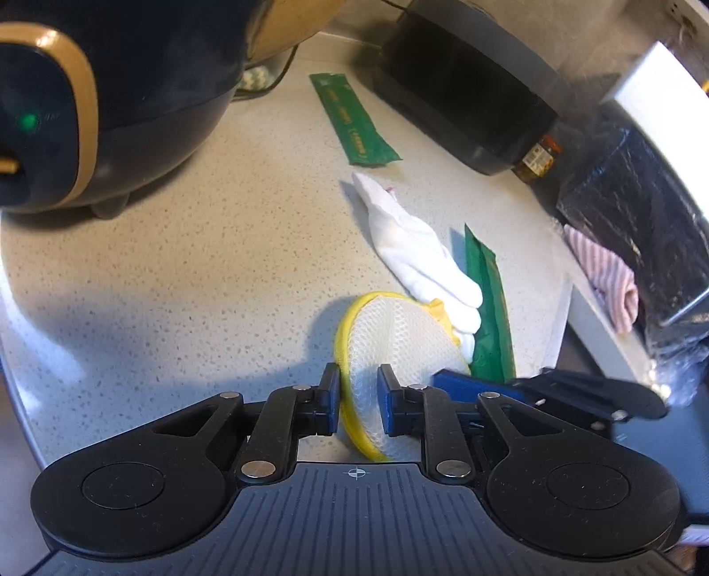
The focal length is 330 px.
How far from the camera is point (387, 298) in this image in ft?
0.618

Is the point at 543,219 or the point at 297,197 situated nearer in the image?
the point at 297,197

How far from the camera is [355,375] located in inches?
5.90

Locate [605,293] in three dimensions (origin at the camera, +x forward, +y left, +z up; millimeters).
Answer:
(480, -447, -5)

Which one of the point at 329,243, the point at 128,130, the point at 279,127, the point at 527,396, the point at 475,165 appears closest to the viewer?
the point at 128,130

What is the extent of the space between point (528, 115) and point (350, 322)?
474 mm

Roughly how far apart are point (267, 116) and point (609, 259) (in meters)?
0.605

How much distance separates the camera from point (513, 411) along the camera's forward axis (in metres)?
0.082

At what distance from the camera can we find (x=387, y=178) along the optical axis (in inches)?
13.45

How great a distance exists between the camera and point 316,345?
7.45 inches

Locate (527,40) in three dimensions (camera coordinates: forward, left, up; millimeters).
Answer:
(533, -395, 586)

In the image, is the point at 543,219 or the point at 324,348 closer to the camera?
the point at 324,348

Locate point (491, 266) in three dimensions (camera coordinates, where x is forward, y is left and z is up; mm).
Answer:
(312, -131, 24)

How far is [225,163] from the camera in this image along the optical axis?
0.241 meters

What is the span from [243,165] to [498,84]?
39.9 cm

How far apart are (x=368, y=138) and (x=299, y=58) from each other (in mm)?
290

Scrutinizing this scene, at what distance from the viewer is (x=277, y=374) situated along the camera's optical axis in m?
0.167

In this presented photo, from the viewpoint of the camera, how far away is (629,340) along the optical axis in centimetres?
49.0

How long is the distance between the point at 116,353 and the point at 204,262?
0.078 meters

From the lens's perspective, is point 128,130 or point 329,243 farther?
point 329,243

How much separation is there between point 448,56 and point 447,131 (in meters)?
0.130

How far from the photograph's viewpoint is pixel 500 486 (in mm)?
52

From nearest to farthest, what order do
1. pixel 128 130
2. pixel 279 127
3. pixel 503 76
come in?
pixel 128 130 → pixel 279 127 → pixel 503 76
